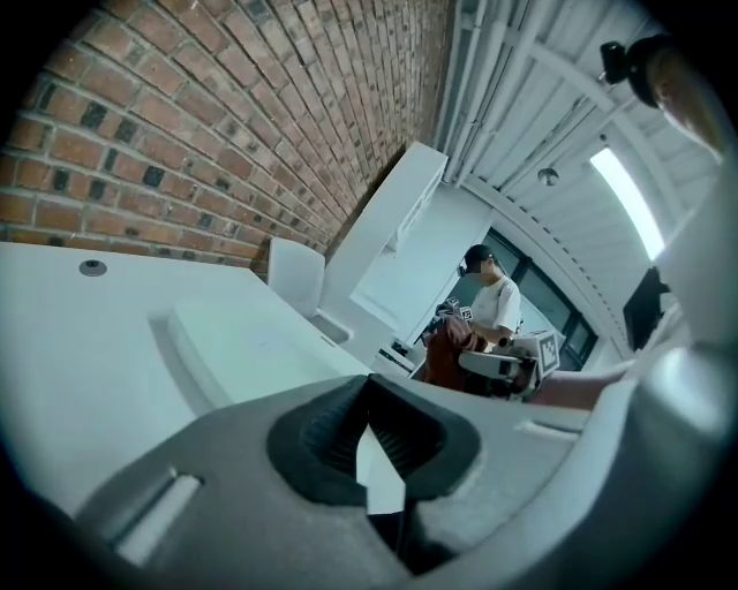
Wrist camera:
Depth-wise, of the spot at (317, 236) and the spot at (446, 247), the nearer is the spot at (317, 236).
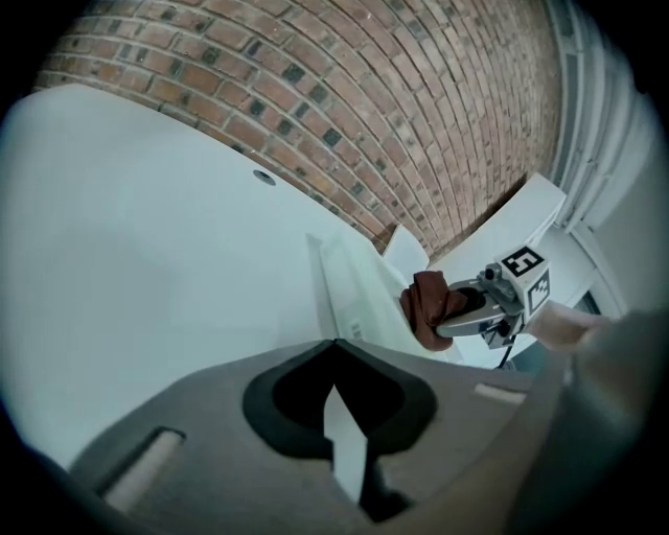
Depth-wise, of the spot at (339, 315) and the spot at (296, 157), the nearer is the spot at (339, 315).
